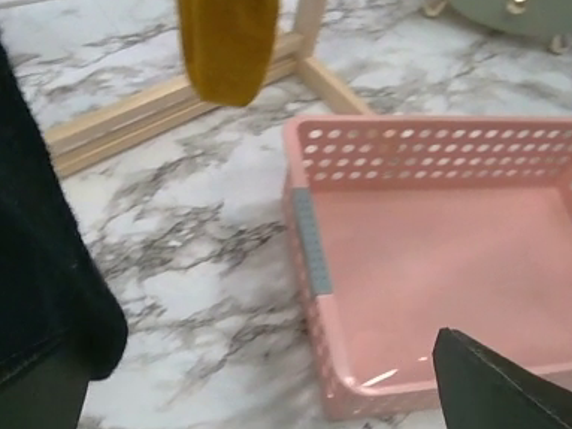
**How far is it from the fingertips to the perforated pink basket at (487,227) (centimeters)? Number only.**
40.5

